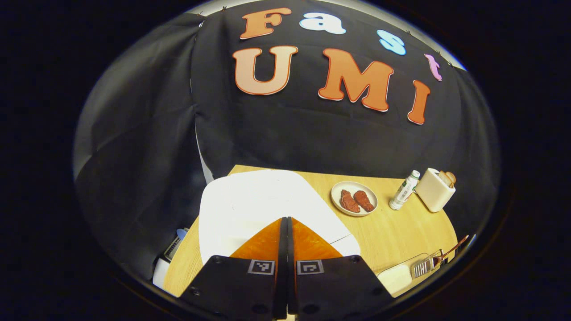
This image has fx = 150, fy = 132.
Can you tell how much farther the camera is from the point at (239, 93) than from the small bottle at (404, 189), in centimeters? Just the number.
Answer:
17.8
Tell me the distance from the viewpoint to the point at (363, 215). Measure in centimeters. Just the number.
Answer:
41.4
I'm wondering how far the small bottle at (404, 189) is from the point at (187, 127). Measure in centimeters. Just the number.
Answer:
108.0
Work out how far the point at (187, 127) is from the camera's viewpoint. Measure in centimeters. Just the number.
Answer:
62.3
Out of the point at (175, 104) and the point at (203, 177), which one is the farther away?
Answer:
point at (203, 177)
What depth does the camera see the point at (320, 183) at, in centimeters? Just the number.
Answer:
61.4
